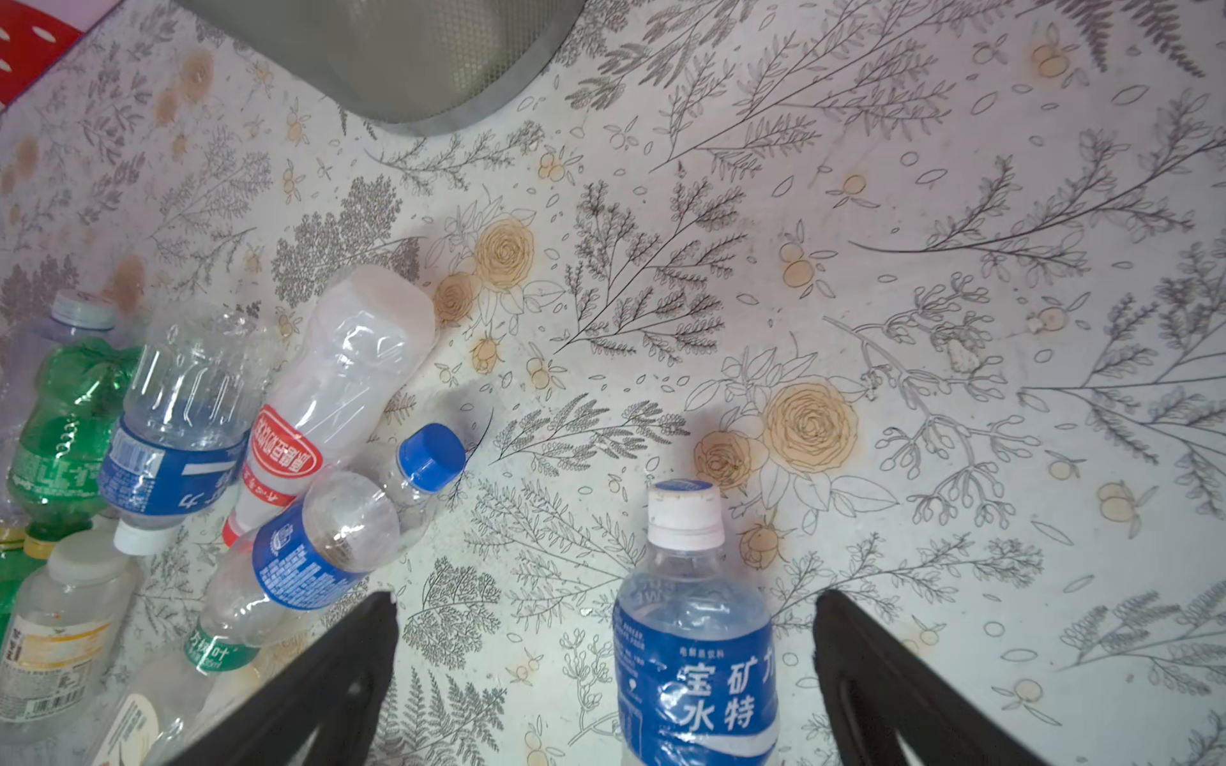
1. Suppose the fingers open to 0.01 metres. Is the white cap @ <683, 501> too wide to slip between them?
Yes
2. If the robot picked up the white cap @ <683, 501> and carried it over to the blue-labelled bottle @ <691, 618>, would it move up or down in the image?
Down
